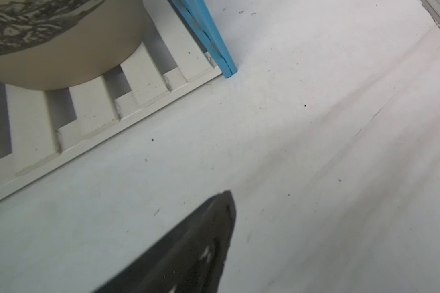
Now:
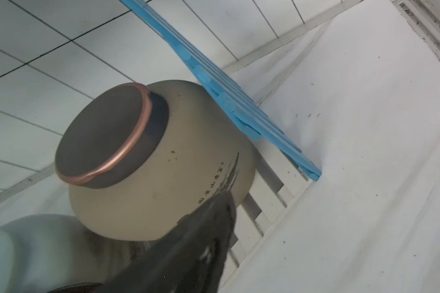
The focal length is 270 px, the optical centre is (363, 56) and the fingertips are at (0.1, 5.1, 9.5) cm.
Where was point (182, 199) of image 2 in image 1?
out of view
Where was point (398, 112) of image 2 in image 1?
[354, 29]
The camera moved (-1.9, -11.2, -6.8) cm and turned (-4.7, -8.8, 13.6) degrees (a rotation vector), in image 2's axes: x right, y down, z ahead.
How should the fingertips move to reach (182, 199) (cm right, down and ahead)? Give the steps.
Same point in image 1: out of view, so can't triangulate
Depth by eye ≈ 20.6 cm
Right of the camera ≈ -13.8 cm
Down from the camera ≈ 10.2 cm
From the fingertips = (right, down, depth) - fingertips = (-13.8, 10.2, 20.6) - (0.1, 5.1, 9.5) = (-13.9, 5.1, 11.1) cm
Between the fingers? no
